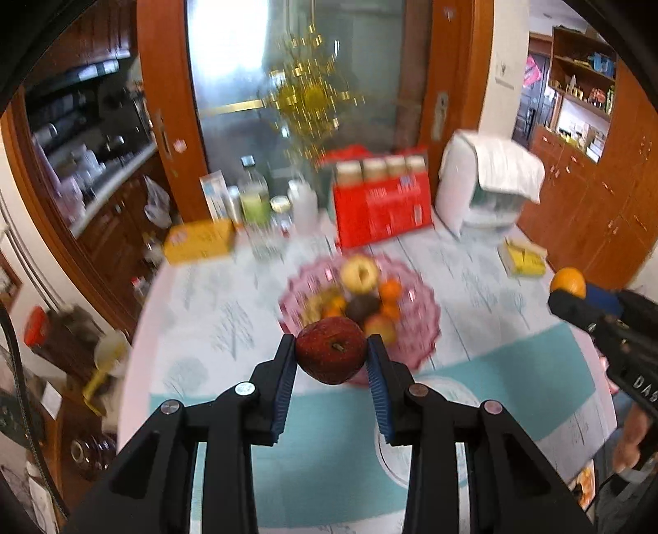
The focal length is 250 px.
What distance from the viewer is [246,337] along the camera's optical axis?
455 mm

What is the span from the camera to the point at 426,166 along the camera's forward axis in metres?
0.58

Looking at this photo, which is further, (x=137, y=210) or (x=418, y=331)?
(x=137, y=210)

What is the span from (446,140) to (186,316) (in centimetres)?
82.9

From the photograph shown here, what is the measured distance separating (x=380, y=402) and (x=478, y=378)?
16.99 inches

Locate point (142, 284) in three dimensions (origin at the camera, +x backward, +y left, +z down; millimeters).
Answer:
(-1262, 1143, 33)

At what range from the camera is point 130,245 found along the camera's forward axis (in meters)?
1.23

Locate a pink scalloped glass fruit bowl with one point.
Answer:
(424, 325)

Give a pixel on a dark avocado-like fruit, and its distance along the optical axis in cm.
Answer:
(362, 306), 43.9 cm

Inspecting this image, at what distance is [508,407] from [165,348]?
68.6 centimetres

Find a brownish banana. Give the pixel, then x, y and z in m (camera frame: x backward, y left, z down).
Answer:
(315,306), at (-0.431, 0.021, 0.048)

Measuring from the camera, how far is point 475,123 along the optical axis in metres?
0.55

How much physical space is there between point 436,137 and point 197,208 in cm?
74.1

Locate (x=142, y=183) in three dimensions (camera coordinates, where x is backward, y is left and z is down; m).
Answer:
(-1.325, 1.293, -0.662)

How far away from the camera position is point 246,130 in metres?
0.56

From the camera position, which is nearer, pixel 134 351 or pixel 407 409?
pixel 407 409

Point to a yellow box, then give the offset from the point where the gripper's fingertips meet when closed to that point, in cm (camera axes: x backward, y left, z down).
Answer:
(200,241), offset (-43.8, 31.6, -12.6)

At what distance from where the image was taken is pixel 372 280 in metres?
0.46

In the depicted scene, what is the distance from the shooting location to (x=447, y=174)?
1.976 ft

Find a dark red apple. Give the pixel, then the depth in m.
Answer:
(331, 355), 0.105 m

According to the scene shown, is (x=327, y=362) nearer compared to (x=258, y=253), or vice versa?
(x=327, y=362)

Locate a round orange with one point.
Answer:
(568, 281)

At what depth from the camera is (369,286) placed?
0.46 metres
